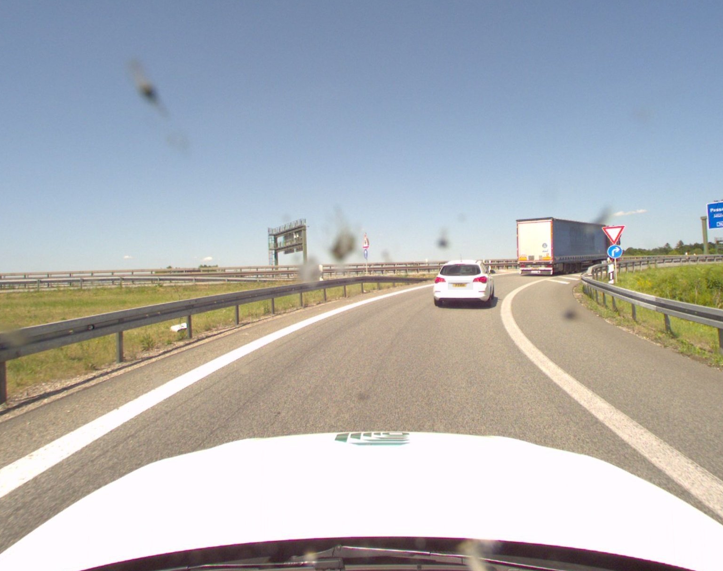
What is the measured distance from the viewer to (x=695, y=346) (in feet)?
25.2

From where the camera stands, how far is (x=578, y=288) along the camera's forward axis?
68.0ft

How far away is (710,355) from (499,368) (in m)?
3.66

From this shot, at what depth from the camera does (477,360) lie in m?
6.86

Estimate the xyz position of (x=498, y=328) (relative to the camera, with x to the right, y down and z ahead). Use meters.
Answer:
(2.89, 0.89, 9.67)

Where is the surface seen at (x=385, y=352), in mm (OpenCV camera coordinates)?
(391, 1044, 7264)

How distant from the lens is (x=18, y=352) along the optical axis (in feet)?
16.5

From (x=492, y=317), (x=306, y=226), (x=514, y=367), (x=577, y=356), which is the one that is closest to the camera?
(x=514, y=367)

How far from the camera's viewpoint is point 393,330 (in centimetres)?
949

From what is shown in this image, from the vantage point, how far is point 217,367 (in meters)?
6.42

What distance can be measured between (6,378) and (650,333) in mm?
10791

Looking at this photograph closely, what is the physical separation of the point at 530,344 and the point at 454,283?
569 cm

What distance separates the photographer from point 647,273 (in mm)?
33052

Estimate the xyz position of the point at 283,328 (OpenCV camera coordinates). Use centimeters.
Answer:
(-162, 87, 959)

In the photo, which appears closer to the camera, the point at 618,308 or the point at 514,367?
the point at 514,367

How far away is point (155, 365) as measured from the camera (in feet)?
20.7

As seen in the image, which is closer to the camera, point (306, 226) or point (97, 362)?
point (97, 362)

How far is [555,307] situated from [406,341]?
727 centimetres

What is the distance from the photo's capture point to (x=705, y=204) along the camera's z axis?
70725 mm

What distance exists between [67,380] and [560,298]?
1521 cm

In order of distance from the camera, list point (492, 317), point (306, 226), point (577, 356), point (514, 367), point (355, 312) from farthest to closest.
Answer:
point (306, 226), point (355, 312), point (492, 317), point (577, 356), point (514, 367)

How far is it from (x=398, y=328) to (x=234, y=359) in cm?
408

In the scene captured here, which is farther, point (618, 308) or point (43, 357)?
point (618, 308)
